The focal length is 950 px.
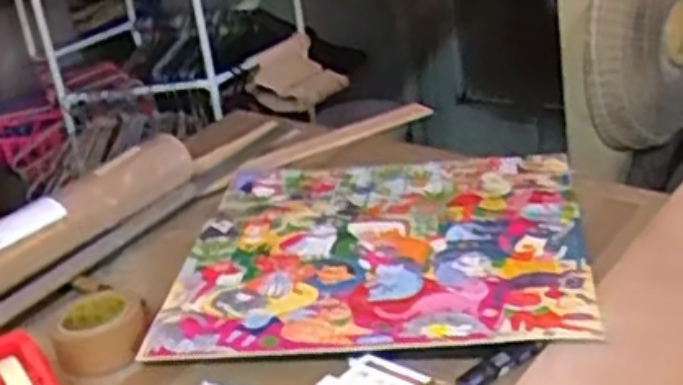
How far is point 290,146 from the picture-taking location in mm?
1538

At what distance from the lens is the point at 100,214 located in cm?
131.7

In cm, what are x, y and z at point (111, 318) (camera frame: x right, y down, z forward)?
(-27.1, 15.0, 113.8)

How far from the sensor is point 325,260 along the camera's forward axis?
1.205 m

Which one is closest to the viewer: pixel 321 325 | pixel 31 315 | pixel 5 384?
pixel 5 384

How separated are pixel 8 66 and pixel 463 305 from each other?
6.521ft

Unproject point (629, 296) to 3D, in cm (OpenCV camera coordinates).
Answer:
(31.9, 11.5, 104.3)

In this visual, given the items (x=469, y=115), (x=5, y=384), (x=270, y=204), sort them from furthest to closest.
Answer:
1. (x=469, y=115)
2. (x=270, y=204)
3. (x=5, y=384)

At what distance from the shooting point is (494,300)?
107.6cm

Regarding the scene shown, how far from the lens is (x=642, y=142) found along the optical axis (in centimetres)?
187.8

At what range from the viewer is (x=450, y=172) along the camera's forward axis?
4.653ft

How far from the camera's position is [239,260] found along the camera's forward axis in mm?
1234

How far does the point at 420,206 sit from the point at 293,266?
21.7cm

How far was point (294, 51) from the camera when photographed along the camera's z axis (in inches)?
97.61

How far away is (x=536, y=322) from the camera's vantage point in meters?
1.020

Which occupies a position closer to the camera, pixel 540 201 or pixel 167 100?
pixel 540 201

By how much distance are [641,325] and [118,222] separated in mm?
710

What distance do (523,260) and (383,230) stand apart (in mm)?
199

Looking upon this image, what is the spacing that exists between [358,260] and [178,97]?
1.336 metres

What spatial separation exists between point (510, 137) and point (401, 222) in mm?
1689

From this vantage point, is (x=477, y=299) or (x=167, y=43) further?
(x=167, y=43)

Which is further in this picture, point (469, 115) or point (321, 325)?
point (469, 115)

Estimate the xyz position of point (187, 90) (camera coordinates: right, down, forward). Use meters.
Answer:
(-0.381, -0.252, 2.380)
